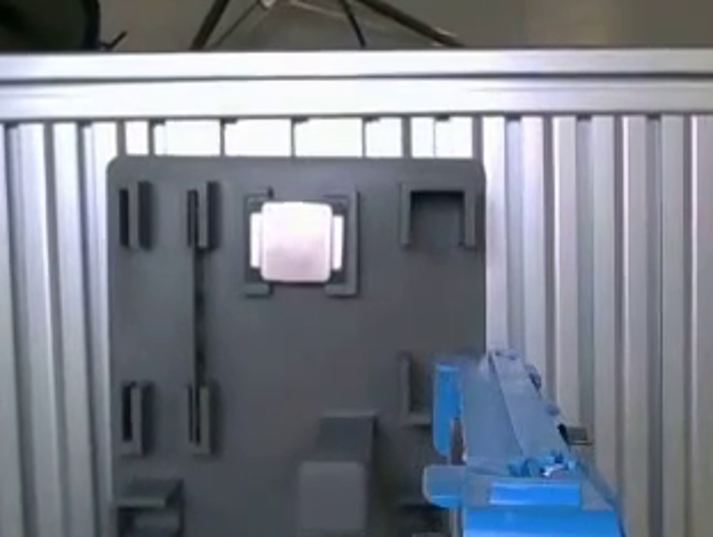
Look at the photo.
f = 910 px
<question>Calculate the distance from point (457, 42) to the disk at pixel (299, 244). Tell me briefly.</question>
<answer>Somewhere around 883 millimeters.</answer>
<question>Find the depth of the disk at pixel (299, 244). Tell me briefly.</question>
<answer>Around 489 millimeters.</answer>
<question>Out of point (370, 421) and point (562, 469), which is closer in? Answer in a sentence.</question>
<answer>That's point (562, 469).</answer>
